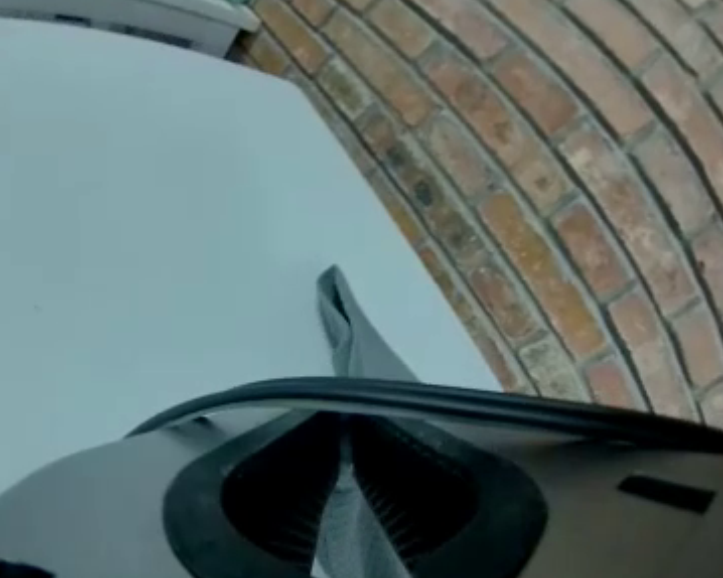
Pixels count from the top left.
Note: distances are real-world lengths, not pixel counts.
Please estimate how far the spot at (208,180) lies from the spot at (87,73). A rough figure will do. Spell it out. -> five inches
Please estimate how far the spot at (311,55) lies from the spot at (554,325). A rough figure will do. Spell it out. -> twenty inches
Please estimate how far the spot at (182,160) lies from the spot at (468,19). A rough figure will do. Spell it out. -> fourteen inches
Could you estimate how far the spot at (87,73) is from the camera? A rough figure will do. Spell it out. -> six inches
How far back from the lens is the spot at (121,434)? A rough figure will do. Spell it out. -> four inches
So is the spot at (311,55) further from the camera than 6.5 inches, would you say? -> yes
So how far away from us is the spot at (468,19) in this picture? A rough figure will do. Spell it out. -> eleven inches
